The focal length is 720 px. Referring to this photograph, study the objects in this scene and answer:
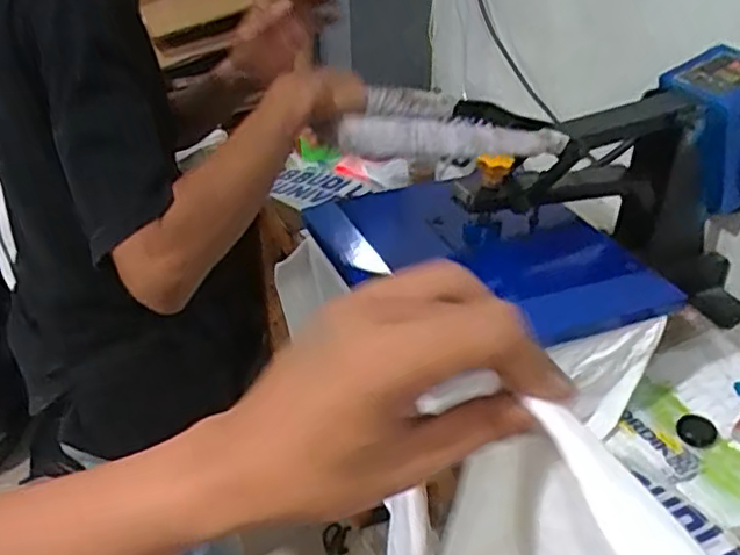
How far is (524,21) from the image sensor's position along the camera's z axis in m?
1.508

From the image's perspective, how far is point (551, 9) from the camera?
144.8 centimetres

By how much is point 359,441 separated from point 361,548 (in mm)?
1493

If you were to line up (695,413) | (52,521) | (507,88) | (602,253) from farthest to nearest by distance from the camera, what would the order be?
(507,88), (602,253), (695,413), (52,521)

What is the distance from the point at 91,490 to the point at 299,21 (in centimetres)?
59.6

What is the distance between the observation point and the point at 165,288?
2.003ft

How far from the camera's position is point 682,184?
1.065m

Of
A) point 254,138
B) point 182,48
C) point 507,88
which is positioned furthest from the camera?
point 182,48

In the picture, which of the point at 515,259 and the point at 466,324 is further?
the point at 515,259

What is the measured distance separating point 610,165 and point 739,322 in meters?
0.321

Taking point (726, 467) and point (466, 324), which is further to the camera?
point (726, 467)

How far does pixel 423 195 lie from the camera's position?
1008 millimetres

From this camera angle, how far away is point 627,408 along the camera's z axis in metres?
0.994

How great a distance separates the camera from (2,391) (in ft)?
6.010

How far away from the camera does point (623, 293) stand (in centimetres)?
90.2

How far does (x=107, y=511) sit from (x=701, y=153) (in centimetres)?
94.5

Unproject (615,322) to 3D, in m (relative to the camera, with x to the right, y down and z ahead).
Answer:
(0.301, 0.055, 0.911)

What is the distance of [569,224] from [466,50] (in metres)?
0.692

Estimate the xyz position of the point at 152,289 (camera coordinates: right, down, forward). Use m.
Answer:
(-0.187, 0.011, 0.614)

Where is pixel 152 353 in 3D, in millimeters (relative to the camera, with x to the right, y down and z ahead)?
(-265, 93, 867)

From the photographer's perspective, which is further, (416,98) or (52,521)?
(416,98)

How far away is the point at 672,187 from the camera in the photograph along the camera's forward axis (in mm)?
1069

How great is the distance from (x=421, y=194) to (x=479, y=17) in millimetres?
743
